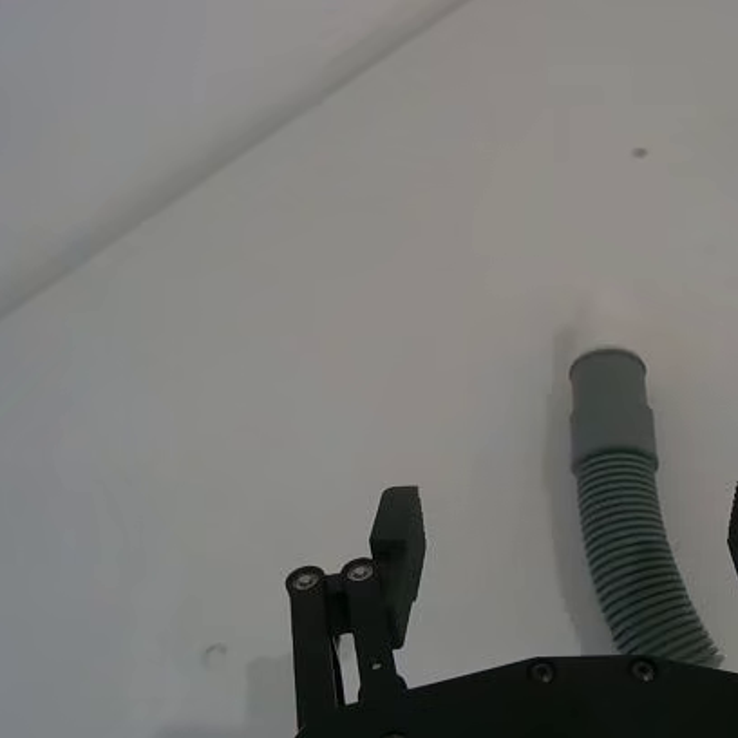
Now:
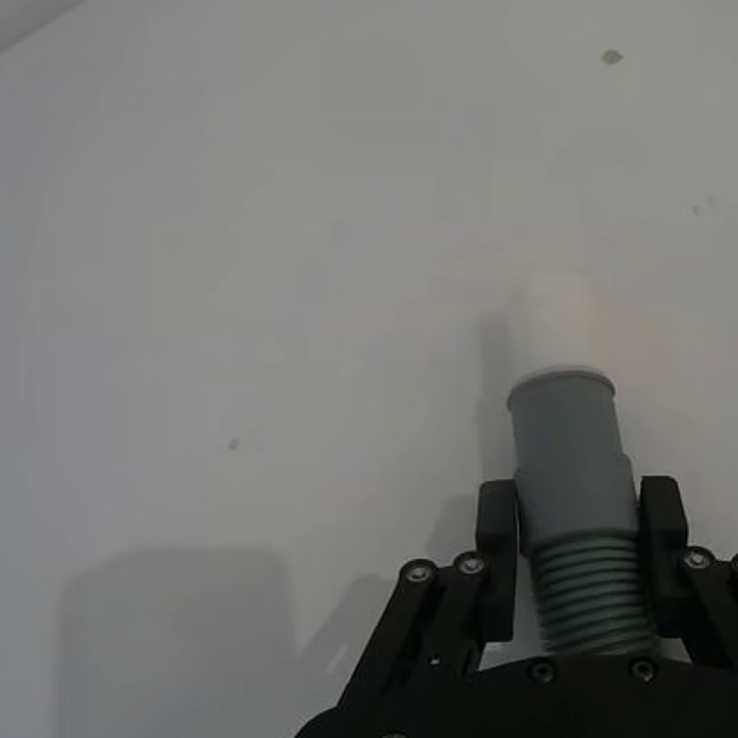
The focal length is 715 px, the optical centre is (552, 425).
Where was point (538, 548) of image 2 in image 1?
[595, 459]
